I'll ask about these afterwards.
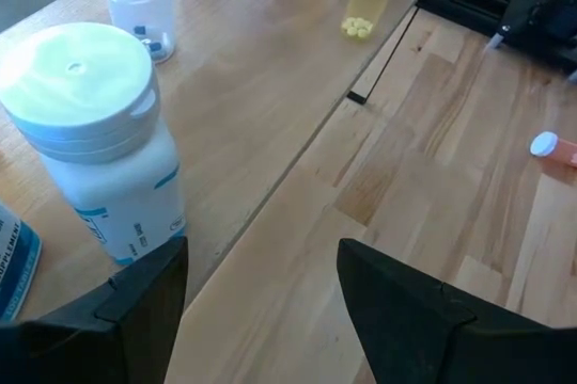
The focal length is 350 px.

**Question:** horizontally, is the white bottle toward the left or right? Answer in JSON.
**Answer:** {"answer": "left"}

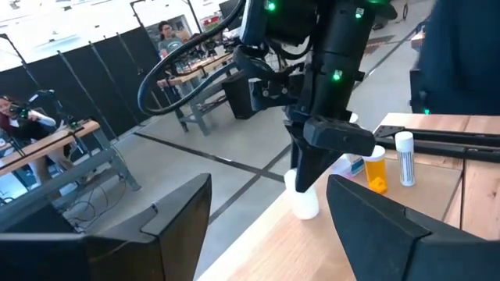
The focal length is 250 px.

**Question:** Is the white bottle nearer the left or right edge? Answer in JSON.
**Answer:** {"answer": "right"}

